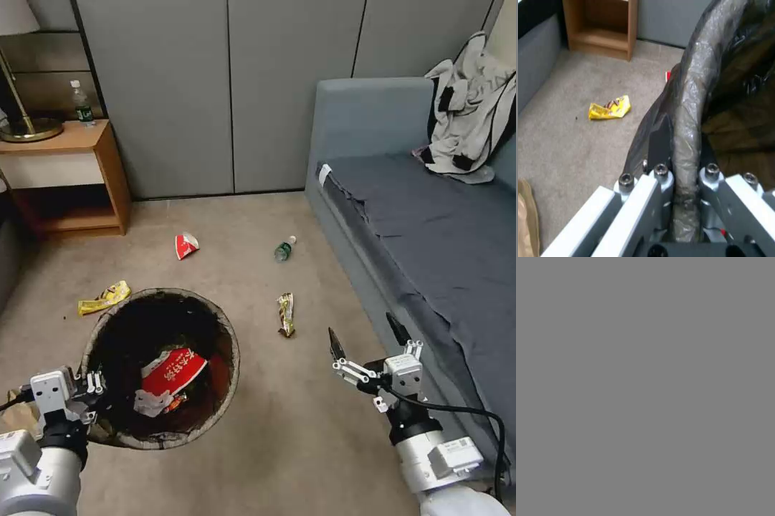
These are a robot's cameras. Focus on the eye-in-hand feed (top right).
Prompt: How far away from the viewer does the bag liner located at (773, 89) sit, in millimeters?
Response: ~190 mm

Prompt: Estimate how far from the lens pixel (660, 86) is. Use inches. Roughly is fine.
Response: ~38 in

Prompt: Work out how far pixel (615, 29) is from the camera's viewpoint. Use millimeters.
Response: ~1221 mm

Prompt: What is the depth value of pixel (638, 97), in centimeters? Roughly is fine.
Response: ~90 cm

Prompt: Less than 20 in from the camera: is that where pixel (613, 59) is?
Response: no

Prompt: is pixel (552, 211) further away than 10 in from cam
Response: yes

